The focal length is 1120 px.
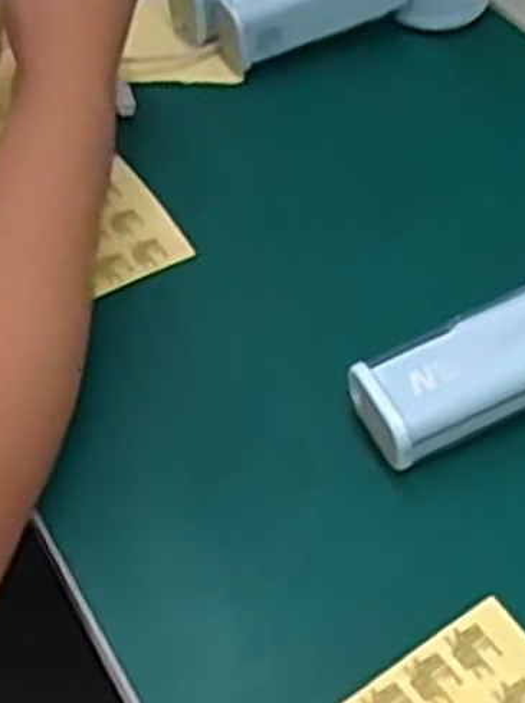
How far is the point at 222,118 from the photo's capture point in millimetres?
563

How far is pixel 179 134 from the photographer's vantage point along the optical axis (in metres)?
0.55

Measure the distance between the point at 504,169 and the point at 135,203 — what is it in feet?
0.60

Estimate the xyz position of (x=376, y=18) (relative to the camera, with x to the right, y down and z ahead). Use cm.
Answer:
(6.1, -17.7, 58.3)

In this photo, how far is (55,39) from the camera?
46.1 centimetres

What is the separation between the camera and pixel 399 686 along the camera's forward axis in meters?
0.36

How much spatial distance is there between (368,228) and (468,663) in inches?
9.76

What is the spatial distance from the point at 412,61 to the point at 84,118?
214 mm

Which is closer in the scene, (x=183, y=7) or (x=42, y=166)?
(x=42, y=166)

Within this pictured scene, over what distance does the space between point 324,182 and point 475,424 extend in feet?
0.63

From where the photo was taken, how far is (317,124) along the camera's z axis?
0.57 m

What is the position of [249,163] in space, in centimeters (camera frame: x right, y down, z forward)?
(-0.6, -9.4, 55.4)

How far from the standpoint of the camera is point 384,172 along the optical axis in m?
0.56

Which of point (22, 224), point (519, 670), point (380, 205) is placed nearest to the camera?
point (519, 670)

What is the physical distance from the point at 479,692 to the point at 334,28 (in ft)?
1.17

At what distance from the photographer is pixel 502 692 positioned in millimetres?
355

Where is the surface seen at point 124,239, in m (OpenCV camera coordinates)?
(-0.062, -0.050, 0.497)

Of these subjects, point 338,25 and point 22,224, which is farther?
point 338,25

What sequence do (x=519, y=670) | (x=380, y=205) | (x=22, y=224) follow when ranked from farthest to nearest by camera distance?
(x=380, y=205) → (x=22, y=224) → (x=519, y=670)

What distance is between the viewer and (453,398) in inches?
15.97

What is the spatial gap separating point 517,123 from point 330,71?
0.10m

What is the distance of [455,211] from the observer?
1.794ft

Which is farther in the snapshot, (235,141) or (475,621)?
(235,141)
